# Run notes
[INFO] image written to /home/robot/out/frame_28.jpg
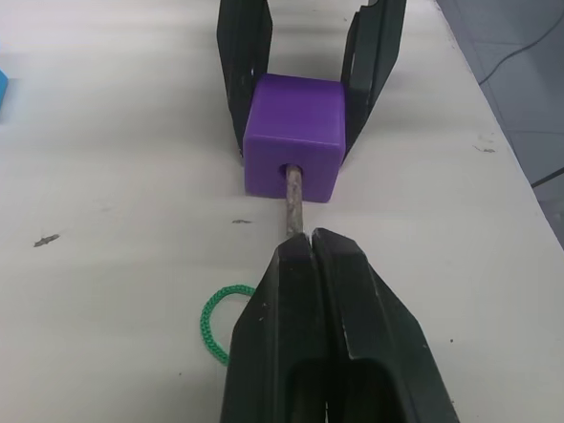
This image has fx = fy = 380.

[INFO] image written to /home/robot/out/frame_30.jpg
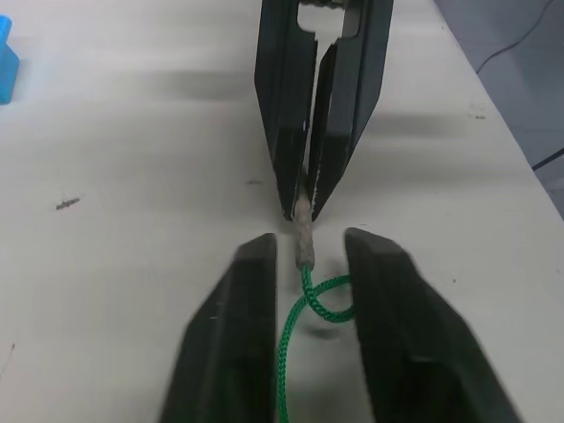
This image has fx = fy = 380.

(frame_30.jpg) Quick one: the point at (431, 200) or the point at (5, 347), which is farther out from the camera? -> The point at (431, 200)
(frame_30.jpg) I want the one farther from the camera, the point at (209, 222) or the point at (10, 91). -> The point at (10, 91)
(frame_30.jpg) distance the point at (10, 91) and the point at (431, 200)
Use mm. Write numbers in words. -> One hundred seventy-five millimetres
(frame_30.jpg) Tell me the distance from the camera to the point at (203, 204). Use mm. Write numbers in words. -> One hundred twenty-two millimetres
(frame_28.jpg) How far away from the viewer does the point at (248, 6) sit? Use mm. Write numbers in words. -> One hundred nineteen millimetres
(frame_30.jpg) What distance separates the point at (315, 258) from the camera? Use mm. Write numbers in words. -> One hundred ten millimetres
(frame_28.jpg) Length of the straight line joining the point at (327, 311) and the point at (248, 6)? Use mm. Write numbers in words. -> One hundred one millimetres
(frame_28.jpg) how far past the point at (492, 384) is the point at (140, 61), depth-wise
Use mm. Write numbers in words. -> Sixty-eight millimetres
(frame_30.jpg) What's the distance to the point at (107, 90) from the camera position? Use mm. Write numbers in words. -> One hundred fifty-seven millimetres
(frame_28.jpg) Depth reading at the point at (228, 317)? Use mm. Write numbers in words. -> One hundred six millimetres
